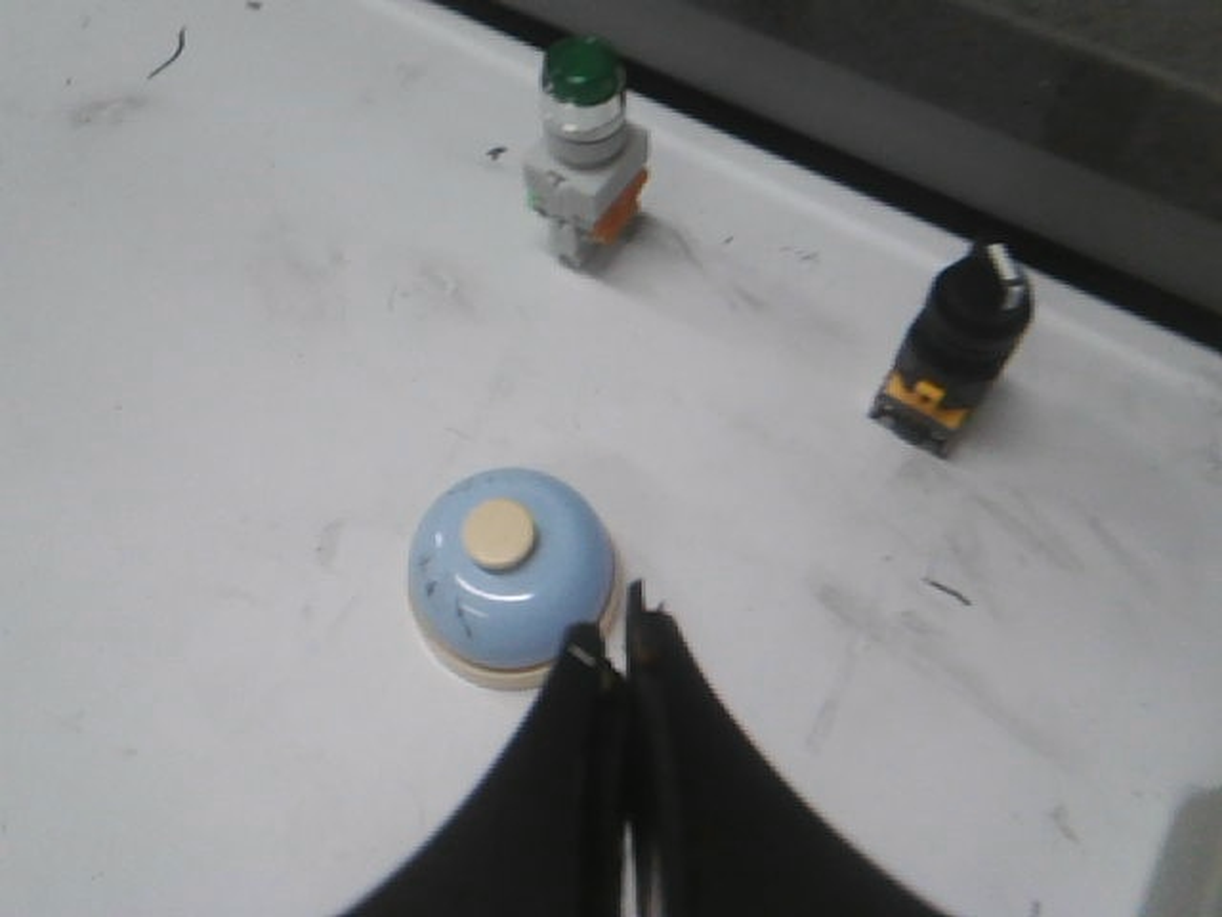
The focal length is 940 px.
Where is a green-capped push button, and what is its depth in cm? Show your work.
Position in the image: (583, 71)
Opposite edges: (543, 71), (623, 71)
Size in the image = 623 - 543 = 80 px
True size ≈ 2.4 cm
Depth = focal length × true size / size in the image = 940 × 2.4 / 80 = 28.2 cm
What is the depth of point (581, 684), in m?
0.093
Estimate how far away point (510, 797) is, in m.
0.075
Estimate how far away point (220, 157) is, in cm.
37.5
